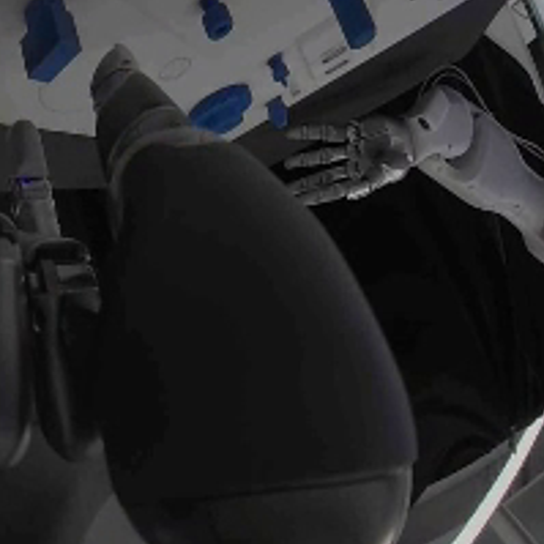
Find the real distance, not the image one, between the point at <233, 4> and the small blue peg near <217, 17>. Answer in a sentence.
Measured point to point, the point at <233, 4> and the small blue peg near <217, 17> are 2.4 cm apart.

What's the camera depth reading for the point at <233, 4>? Answer in a sentence.
Seen from the camera, the point at <233, 4> lies at a depth of 15.9 cm.

For this image, determine the depth of the small blue peg near <217, 17>. Answer in a sentence.
The depth of the small blue peg near <217, 17> is 14.2 cm.

